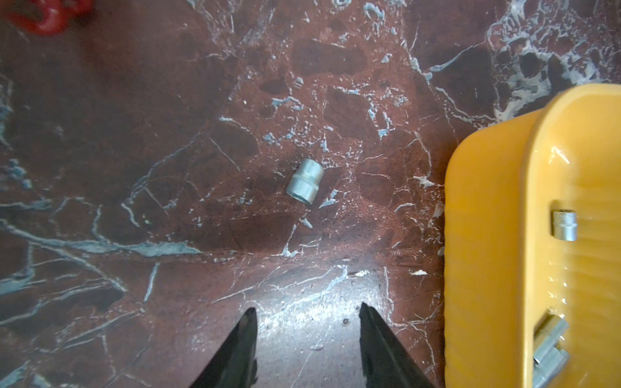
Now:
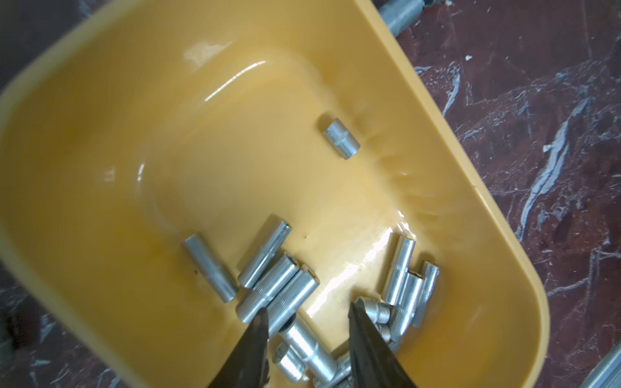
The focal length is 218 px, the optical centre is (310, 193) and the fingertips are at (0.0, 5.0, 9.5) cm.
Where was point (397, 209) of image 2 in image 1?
[563, 297]
